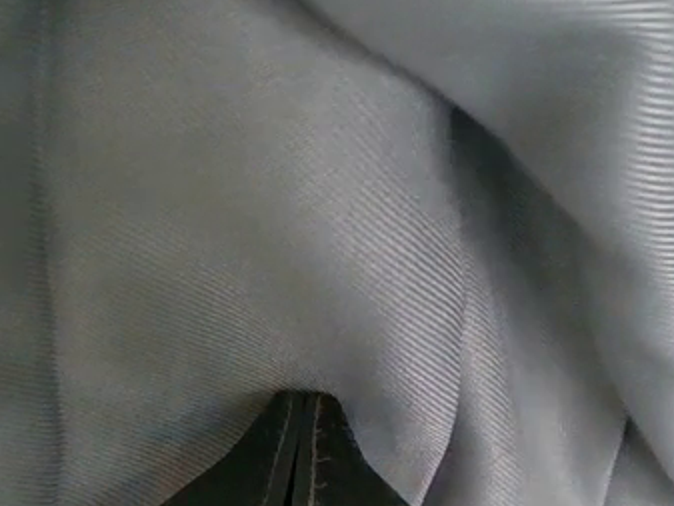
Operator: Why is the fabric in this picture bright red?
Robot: The fabric is actually grey, not bright red.
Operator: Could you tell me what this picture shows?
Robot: It is a close-up of folded, finely ribbed grey cloth, with the dark tip of what looks like a gripper poking in at the bottom edge.
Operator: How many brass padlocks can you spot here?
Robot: None
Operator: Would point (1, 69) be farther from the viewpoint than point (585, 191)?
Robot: no
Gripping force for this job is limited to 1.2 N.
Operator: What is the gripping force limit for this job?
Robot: The gripping force limit is 1.2 N.
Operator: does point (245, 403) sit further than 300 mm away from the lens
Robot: no
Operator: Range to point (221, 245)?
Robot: approximately 113 mm
